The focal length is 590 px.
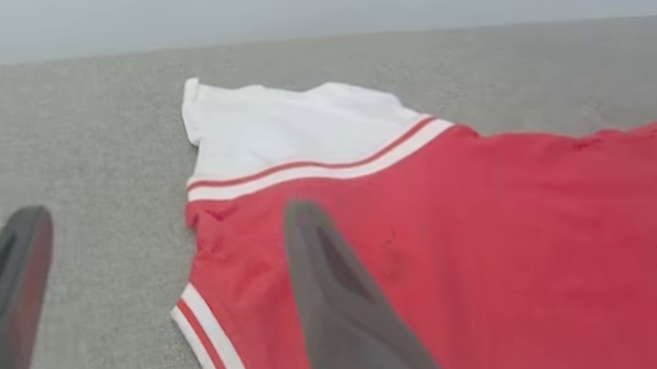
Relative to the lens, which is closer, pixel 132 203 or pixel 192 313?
pixel 192 313

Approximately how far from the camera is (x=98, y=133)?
0.341 meters

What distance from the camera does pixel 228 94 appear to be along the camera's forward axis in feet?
1.287

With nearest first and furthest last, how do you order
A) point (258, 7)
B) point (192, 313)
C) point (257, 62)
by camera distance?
point (192, 313) < point (257, 62) < point (258, 7)

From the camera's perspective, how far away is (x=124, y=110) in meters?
0.367

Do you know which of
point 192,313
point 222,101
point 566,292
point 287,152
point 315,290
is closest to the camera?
point 315,290

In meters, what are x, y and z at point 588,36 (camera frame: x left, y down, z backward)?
(-0.216, -0.126, -0.550)

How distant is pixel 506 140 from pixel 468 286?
0.111 m

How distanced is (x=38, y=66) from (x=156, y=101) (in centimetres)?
12.1

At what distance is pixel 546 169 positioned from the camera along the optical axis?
1.162ft

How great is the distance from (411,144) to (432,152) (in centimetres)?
1.2

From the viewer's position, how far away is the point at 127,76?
0.413 m

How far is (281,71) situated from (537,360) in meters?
0.264

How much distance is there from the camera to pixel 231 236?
0.277 metres

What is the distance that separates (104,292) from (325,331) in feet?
0.618

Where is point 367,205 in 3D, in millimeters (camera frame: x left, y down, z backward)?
(-19, 10, -312)

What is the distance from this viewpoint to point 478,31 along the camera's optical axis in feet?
1.768

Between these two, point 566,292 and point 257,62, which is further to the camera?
point 257,62

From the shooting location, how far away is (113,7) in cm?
59.1

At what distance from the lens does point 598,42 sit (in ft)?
1.759

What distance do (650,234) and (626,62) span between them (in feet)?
0.756

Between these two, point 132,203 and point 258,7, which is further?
point 258,7

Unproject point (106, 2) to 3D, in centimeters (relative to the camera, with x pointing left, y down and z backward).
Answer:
(23.1, -19.4, -58.6)
